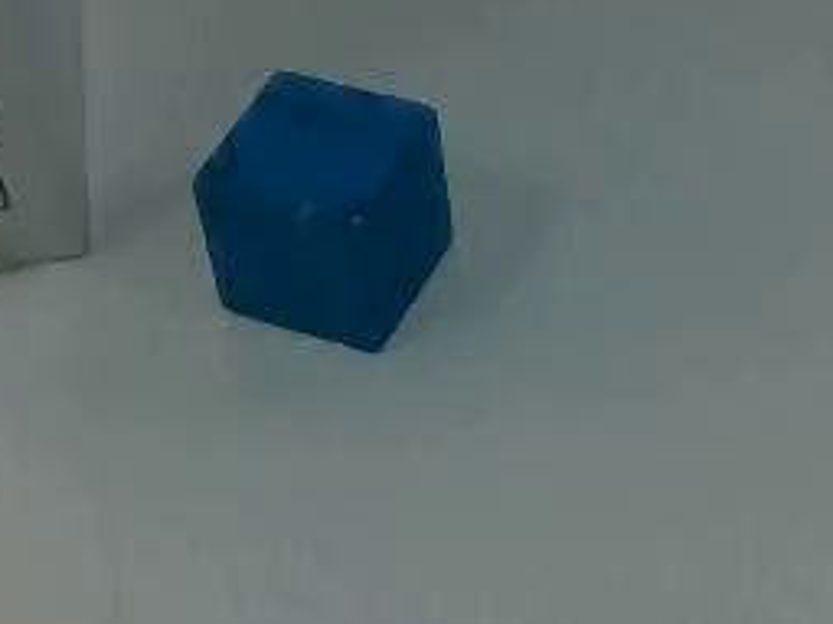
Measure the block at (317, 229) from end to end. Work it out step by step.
True span ≈ 6.7 cm
Edges: (292, 330), (353, 86)
Span in pixels = √((353 − 292)² + (330 − 86)²) = 252 px
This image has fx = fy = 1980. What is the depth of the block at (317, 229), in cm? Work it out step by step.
Distance = focal length × true span ÷ span in pixels = 1980 × 6.7 ÷ 252 = 52.6 cm
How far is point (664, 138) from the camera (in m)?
0.585
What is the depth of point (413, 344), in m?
0.537
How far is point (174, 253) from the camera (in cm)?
56.8
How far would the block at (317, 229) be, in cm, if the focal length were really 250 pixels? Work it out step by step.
Distance = focal length × true span ÷ span in pixels = 250 × 6.7 ÷ 252 = 6.6 cm
